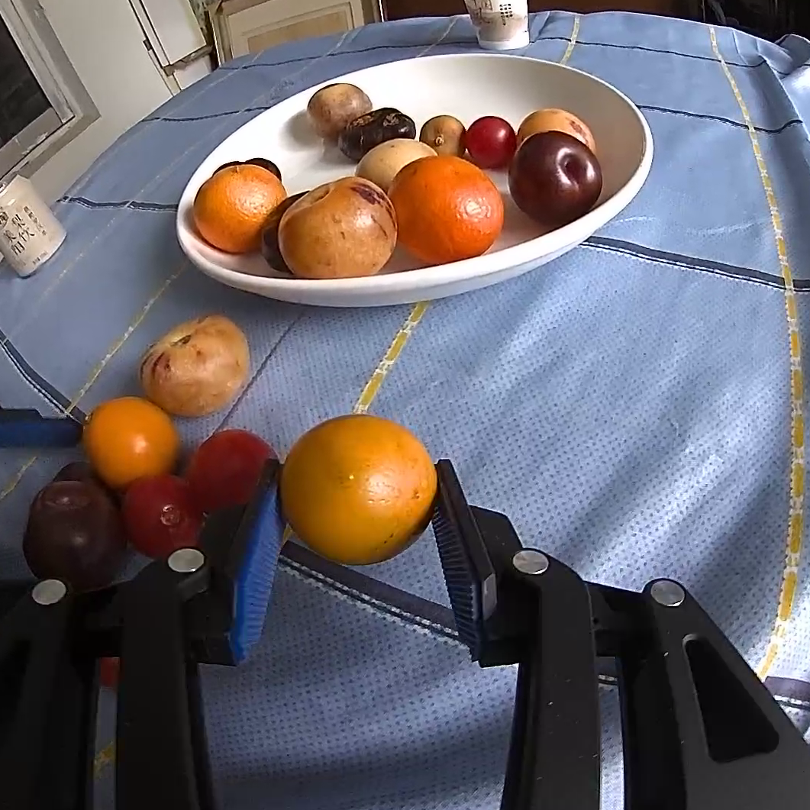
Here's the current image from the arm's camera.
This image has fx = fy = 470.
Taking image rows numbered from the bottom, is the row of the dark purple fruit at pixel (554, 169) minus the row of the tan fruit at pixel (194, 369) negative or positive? positive
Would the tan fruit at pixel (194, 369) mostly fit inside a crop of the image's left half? yes
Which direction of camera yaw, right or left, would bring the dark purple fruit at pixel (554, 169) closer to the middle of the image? right
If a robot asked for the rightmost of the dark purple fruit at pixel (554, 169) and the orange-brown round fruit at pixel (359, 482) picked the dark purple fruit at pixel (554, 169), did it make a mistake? no
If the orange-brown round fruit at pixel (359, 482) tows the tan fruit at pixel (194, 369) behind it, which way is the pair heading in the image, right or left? right
